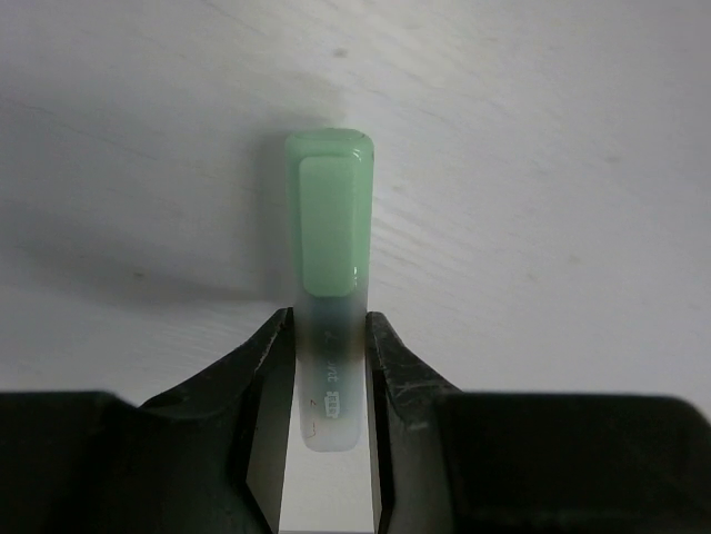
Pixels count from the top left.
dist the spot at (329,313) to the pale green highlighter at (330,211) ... 1.3 inches
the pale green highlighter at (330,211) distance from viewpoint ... 4.6 inches
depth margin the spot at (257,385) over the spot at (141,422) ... 1.6 inches
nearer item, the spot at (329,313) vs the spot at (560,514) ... The spot at (560,514)
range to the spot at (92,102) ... 4.4 inches
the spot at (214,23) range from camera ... 4.3 inches
